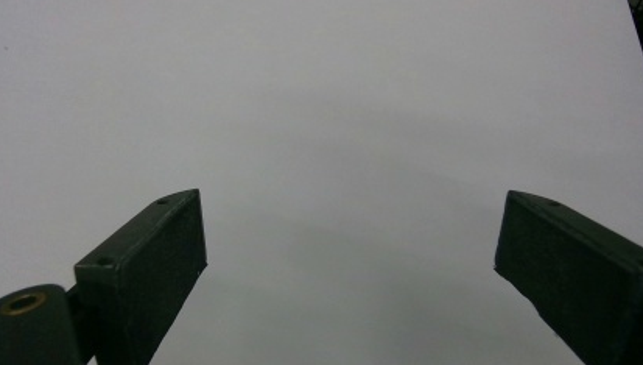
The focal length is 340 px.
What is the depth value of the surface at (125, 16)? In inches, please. Its depth is about 8.1 inches.
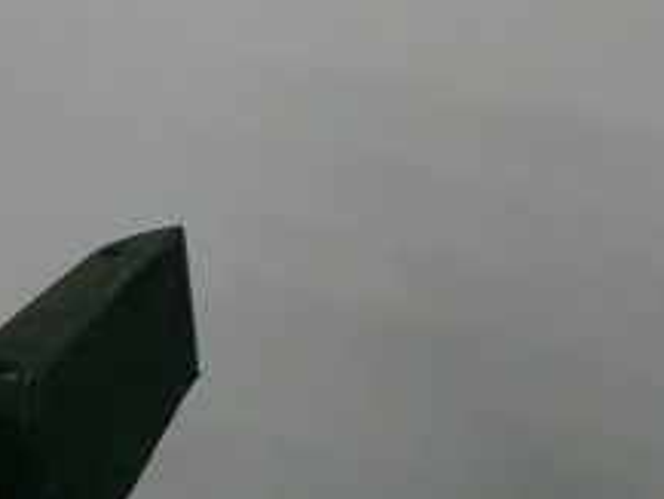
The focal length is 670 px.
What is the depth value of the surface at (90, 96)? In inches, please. Its depth is about 7.2 inches.
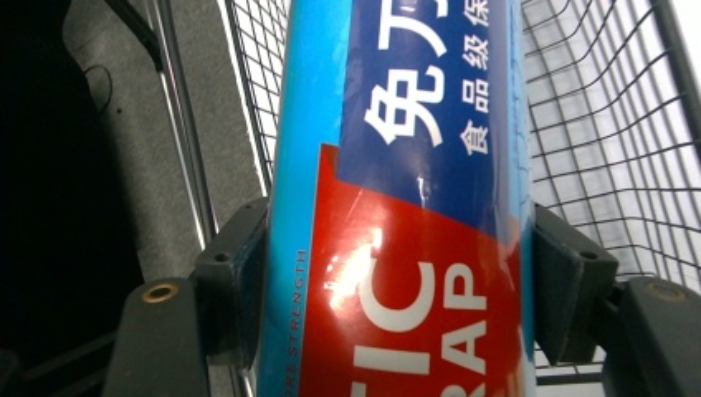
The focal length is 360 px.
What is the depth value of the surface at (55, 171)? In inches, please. Its depth is about 37.9 inches.
